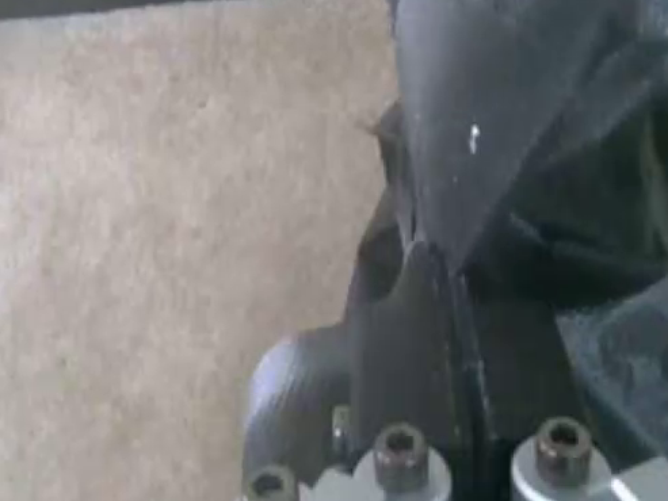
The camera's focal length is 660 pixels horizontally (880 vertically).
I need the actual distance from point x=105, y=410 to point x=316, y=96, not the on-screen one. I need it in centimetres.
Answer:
About 29.2 cm.
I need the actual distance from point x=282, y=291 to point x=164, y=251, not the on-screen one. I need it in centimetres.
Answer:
About 14.5 cm.
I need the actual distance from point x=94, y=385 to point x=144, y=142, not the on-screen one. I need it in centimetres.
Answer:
About 20.5 cm.
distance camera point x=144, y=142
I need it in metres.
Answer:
About 0.725 m.
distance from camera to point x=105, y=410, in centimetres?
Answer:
About 61.1 cm.
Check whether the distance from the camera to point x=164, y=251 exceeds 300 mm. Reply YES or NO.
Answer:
YES.
